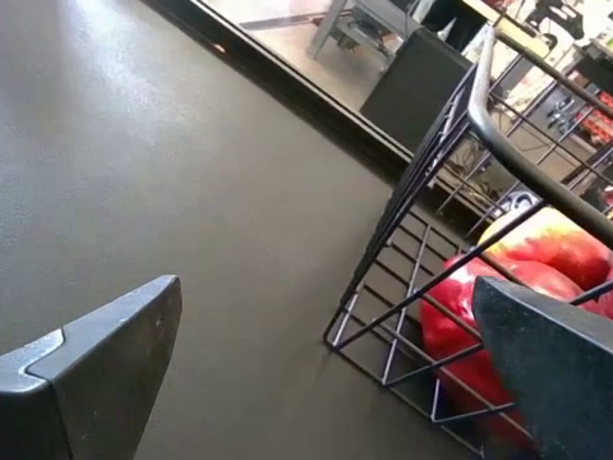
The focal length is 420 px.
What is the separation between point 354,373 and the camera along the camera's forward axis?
192mm

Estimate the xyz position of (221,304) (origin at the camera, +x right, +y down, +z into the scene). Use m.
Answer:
(-0.037, 0.033, 0.182)

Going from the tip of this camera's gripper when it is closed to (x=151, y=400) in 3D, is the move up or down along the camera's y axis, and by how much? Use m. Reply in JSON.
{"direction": "down", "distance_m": 0.020}

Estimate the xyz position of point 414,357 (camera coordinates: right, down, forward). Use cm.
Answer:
(5.6, 6.6, 21.7)

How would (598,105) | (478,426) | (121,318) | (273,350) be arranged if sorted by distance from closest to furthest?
(121,318)
(273,350)
(478,426)
(598,105)

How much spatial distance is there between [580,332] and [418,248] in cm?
21.7

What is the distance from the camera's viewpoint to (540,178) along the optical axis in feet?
0.31

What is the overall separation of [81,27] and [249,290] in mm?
216

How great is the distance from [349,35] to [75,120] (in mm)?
3188

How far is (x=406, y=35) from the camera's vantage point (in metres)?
2.57

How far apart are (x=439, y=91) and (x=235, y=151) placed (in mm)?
2343

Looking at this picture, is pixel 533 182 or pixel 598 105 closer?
pixel 533 182

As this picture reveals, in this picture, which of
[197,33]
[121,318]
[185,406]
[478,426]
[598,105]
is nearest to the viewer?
[121,318]

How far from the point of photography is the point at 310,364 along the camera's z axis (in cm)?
18.3

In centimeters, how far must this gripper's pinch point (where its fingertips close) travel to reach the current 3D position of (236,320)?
8.3

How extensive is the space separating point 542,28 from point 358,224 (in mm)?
2961

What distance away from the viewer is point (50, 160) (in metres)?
0.19

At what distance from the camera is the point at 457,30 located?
8.627 ft

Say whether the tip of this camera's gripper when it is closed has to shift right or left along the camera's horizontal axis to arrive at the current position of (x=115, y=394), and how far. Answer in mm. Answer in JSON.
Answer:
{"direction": "left", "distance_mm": 43}

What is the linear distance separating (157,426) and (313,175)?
188 mm

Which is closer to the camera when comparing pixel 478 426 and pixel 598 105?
pixel 478 426

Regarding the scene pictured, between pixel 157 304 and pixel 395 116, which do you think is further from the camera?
pixel 395 116

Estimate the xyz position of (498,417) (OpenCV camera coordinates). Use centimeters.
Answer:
(7.9, 7.7, 17.2)

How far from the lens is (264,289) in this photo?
0.20 meters

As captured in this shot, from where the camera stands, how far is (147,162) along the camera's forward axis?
0.707 ft

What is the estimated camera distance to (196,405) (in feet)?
0.48

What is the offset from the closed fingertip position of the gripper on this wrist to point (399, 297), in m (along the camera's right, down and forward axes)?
(0.046, 0.022, 0.135)
